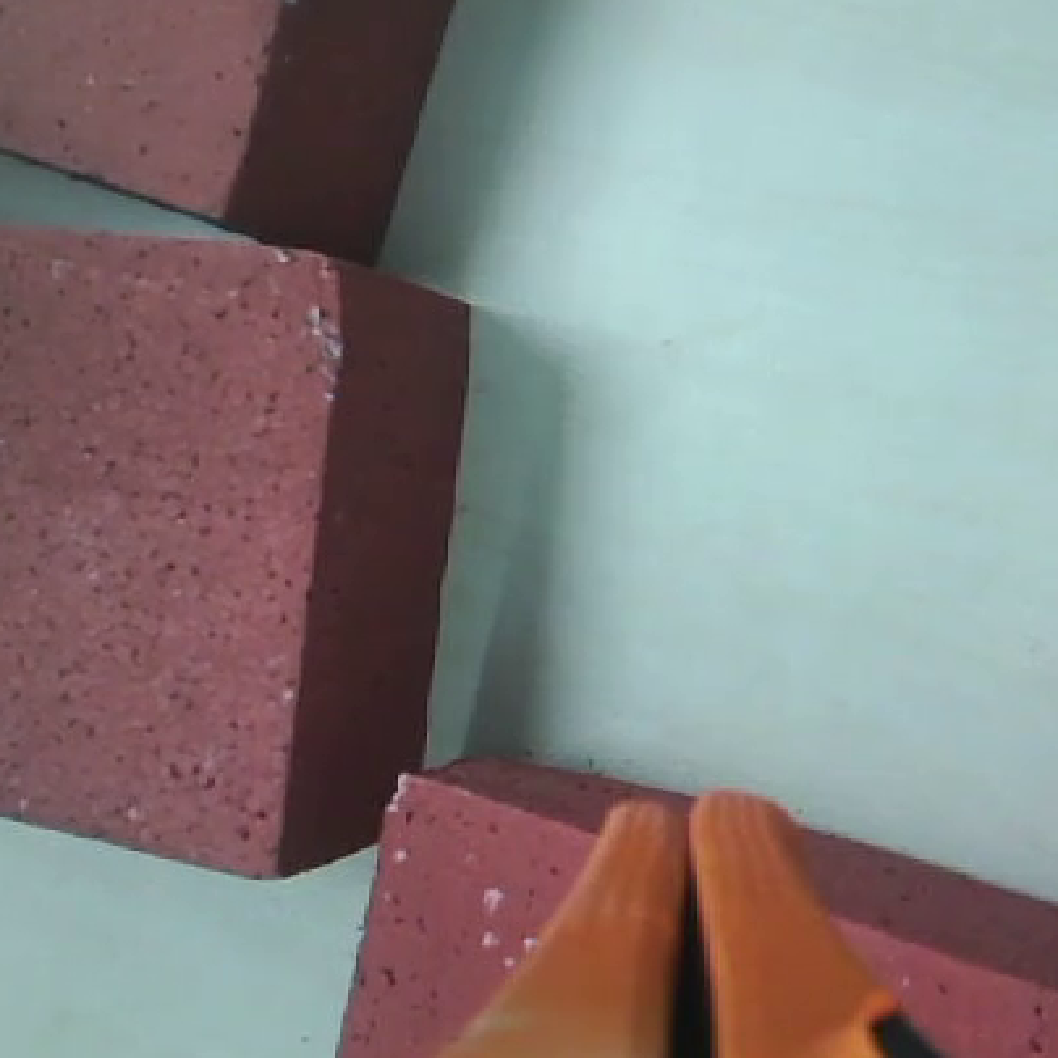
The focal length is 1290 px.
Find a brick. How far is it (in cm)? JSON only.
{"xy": [161, 462], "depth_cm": 25.0}
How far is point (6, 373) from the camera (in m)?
0.263
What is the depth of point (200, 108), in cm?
25.0
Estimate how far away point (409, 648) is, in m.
0.274
